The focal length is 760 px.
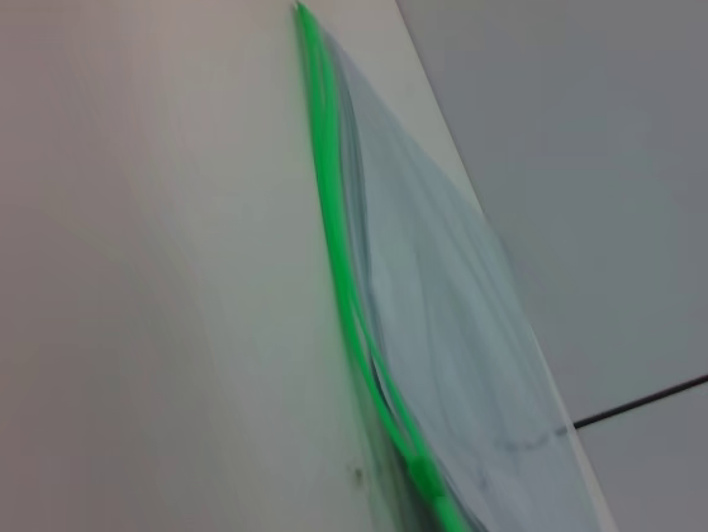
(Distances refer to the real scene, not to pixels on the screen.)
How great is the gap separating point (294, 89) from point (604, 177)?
26.3 centimetres

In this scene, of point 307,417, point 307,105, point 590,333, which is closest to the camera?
point 307,417

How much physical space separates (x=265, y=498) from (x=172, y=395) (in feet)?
0.13

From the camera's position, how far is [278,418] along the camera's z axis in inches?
9.03

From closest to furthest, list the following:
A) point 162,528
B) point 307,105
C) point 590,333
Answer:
point 162,528, point 307,105, point 590,333

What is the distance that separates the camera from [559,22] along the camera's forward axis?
0.55 m

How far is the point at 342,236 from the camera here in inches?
12.49

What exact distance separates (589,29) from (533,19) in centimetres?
4.3

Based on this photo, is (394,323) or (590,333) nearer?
(394,323)

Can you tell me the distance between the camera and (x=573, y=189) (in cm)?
54.0

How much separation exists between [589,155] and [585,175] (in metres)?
0.01

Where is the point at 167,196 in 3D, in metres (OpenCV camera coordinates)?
(-0.056, -0.021, 0.235)

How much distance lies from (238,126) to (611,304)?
333 mm

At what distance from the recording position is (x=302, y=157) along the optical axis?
0.33 metres

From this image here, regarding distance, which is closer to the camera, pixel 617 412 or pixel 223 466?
pixel 223 466

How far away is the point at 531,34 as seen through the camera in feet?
1.82

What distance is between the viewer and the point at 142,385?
0.19m

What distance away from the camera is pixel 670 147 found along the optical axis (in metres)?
0.50

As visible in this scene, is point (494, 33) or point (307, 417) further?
point (494, 33)

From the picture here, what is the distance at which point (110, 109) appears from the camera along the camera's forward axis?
0.23 metres

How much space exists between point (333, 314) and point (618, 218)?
0.993ft

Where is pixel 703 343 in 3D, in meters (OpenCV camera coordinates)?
(0.226, 0.051, 0.495)

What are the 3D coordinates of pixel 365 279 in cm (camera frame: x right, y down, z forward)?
(0.5, 0.6, 32.1)
